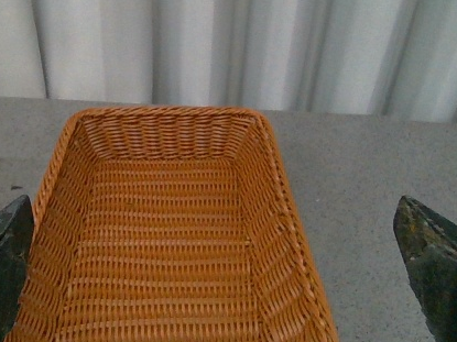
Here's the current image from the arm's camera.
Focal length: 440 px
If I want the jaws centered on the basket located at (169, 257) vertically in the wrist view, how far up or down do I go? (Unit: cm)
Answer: down by 26 cm
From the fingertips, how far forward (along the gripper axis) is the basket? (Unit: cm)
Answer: 21 cm
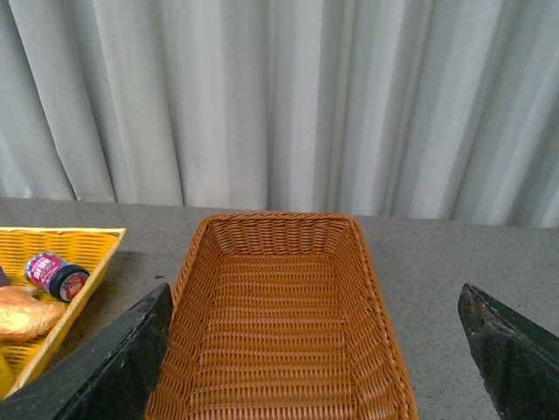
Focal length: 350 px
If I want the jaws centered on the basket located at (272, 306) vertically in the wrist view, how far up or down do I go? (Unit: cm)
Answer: down by 26 cm
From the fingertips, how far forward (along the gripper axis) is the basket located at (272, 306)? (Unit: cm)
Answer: 26 cm
